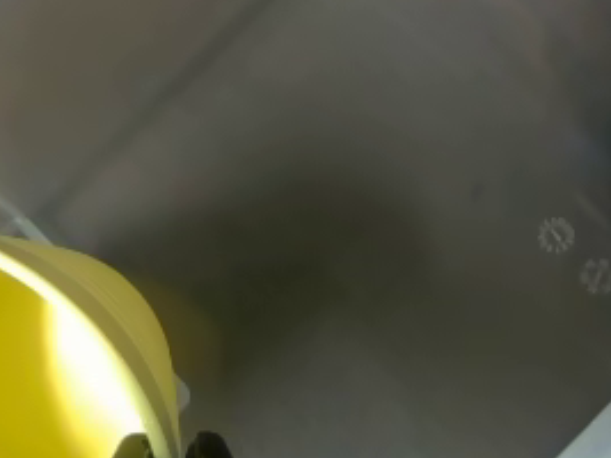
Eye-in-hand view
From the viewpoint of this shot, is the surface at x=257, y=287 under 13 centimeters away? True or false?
False.
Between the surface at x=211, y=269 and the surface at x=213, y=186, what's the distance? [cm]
My estimate is 2.3 centimeters.
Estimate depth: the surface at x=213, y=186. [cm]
Close to 20.8 centimeters.
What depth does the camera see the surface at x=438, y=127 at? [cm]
Depth: 21.4 centimeters.
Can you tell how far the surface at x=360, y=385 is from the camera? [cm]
The camera is 20.5 centimeters from the surface at x=360, y=385.
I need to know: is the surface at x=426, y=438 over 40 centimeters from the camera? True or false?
False.
